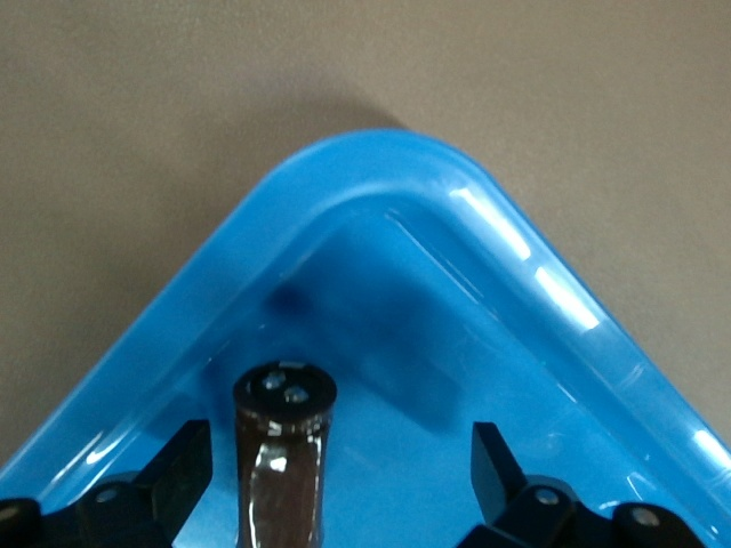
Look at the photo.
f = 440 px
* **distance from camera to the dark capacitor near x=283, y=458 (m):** 0.12
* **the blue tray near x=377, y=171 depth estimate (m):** 0.09
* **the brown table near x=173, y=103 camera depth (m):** 0.12
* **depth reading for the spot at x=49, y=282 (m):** 0.13
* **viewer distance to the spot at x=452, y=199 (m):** 0.10
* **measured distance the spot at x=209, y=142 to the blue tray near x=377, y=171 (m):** 0.05
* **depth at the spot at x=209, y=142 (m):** 0.12
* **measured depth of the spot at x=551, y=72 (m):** 0.12
